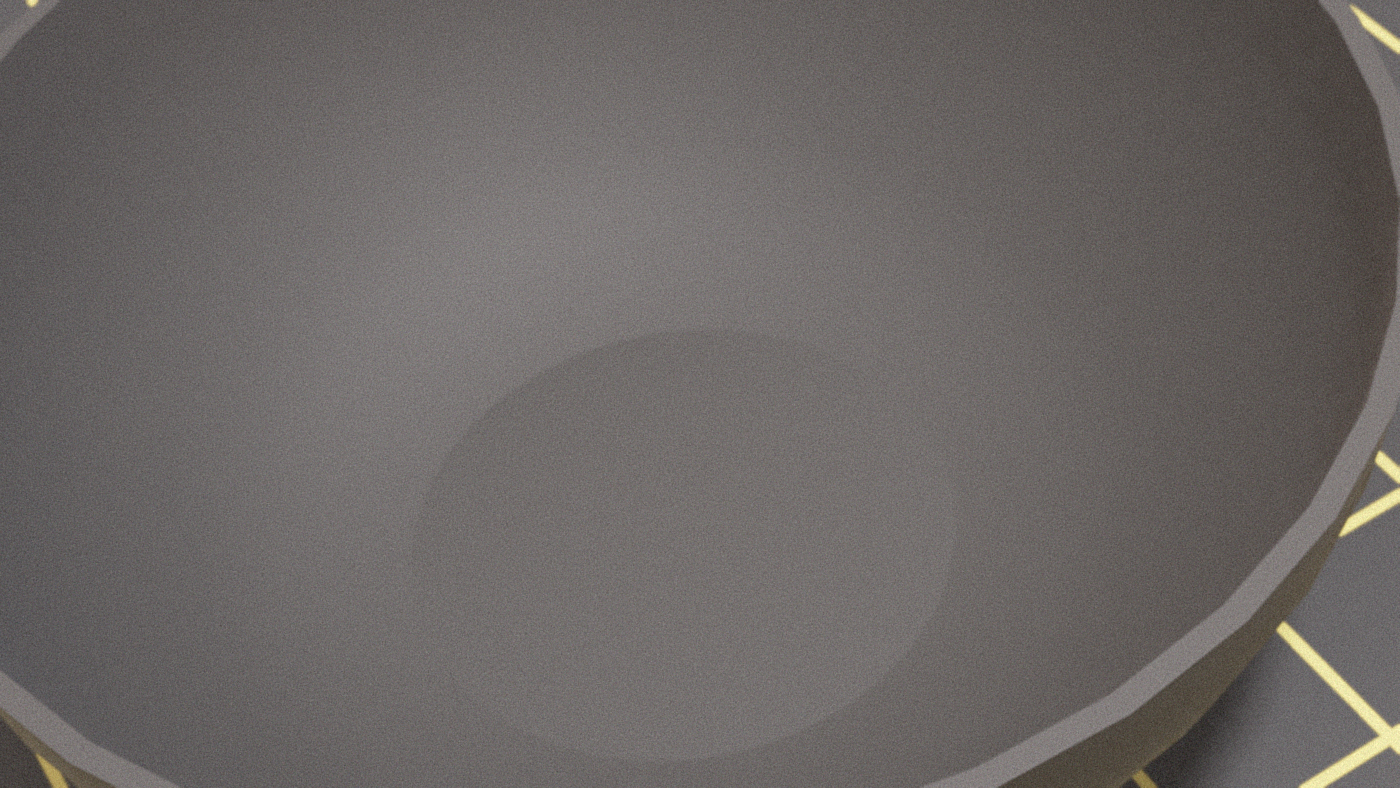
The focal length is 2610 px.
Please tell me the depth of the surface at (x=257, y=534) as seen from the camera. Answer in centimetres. Around 35.6 centimeters
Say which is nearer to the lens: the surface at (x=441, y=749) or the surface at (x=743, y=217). The surface at (x=441, y=749)
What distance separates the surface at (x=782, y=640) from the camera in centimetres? Around 34.3 centimeters
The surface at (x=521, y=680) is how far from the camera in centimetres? Around 34.4 centimeters
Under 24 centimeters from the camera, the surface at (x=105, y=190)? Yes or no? No
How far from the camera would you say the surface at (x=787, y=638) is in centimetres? Around 34.4 centimeters
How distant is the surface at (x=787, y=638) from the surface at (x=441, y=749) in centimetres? Around 4.7 centimeters
